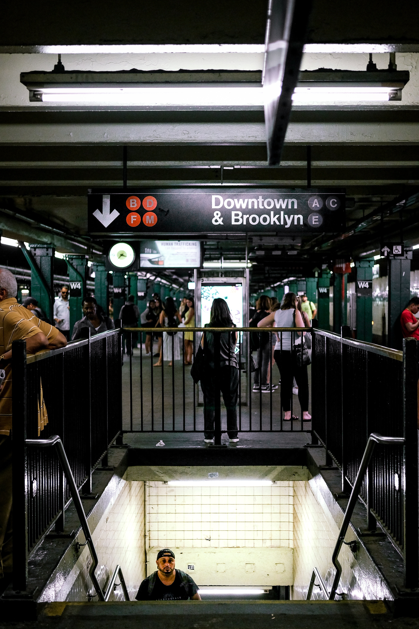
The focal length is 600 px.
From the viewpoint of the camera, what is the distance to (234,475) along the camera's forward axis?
698 cm

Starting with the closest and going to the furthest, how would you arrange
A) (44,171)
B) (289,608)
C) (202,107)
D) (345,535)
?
(289,608) < (345,535) < (202,107) < (44,171)

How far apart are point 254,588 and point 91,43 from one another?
33.9 ft

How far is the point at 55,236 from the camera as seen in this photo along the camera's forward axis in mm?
16355

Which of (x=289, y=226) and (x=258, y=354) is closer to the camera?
(x=289, y=226)

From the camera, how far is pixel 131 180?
964cm

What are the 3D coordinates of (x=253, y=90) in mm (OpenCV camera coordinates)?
(316, -1605, 4330)

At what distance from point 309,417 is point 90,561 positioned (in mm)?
4335

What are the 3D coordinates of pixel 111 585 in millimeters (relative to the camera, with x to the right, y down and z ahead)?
(-864, 2385, 5239)

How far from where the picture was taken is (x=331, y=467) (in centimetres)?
583

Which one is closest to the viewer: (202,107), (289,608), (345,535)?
(289,608)

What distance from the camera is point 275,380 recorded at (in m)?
14.0

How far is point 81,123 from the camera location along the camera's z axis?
6470mm

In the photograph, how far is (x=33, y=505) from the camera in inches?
141

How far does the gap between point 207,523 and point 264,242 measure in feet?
23.2

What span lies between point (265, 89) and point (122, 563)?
546cm

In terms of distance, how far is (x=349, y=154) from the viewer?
7.89m

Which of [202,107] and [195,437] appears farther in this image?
[195,437]

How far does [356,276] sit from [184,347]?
10.8m

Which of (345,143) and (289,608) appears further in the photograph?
(345,143)

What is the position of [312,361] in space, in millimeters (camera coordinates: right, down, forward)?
(1205, 552, 6979)

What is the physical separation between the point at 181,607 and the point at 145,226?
13.2 feet

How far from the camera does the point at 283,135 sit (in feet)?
10.5
